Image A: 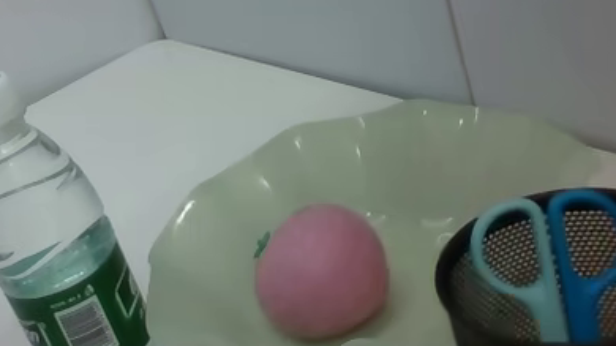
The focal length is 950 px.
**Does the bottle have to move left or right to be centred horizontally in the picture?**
right

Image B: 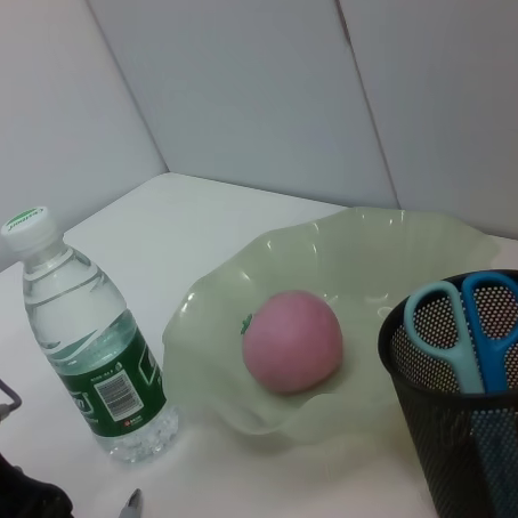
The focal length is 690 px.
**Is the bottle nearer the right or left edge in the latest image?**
left

